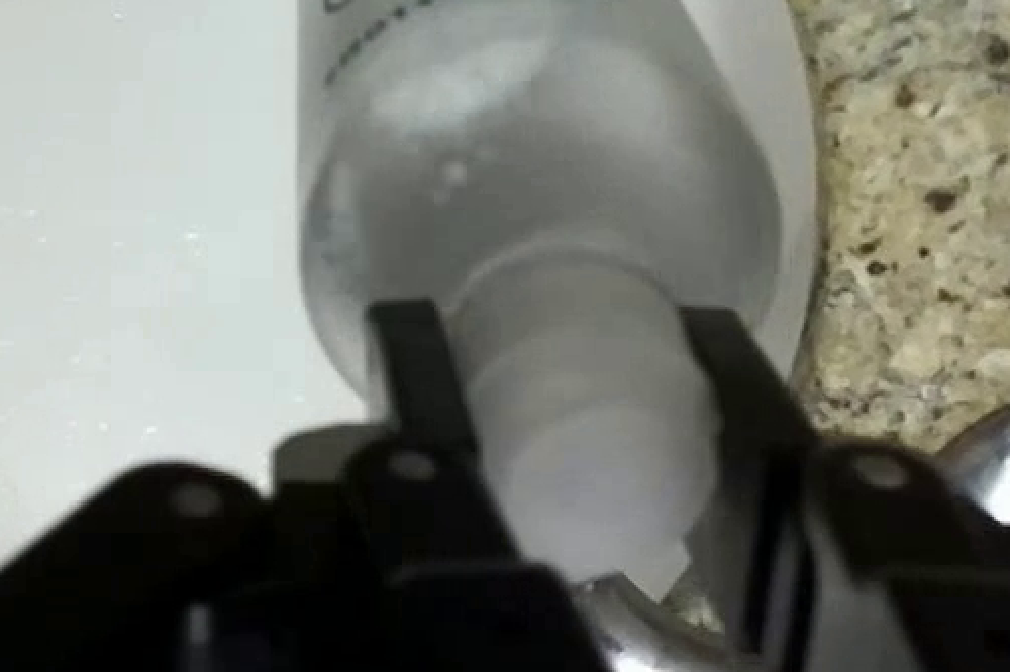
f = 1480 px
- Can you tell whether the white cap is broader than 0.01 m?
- yes
